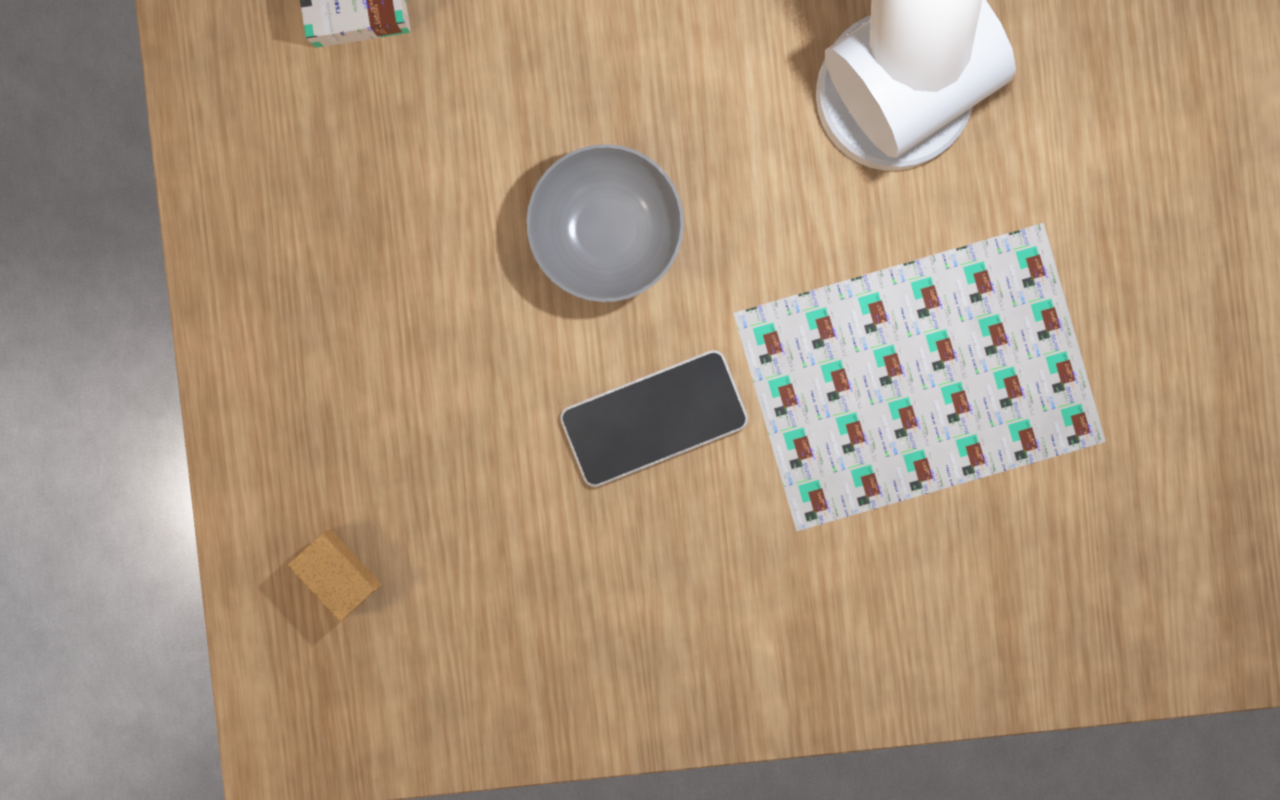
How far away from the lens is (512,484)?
4.315ft

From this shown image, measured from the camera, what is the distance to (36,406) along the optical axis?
224.7 cm

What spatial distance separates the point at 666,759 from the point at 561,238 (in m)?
0.491

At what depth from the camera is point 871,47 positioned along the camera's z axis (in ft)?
3.709

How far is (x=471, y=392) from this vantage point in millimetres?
1313

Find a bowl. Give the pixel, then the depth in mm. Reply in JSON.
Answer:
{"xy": [605, 223], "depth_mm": 1306}

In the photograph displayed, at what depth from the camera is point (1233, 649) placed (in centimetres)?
131.8

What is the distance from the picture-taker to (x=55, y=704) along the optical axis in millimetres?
2257

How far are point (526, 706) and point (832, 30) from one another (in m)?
0.684

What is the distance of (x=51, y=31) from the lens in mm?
2235

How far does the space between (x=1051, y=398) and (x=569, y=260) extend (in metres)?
0.462

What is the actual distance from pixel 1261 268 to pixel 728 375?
19.72 inches

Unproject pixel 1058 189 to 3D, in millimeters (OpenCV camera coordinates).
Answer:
(385, -194, 1309)

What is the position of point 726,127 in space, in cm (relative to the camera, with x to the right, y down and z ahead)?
(8.0, -25.1, 130.8)

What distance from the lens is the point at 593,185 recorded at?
51.23 inches
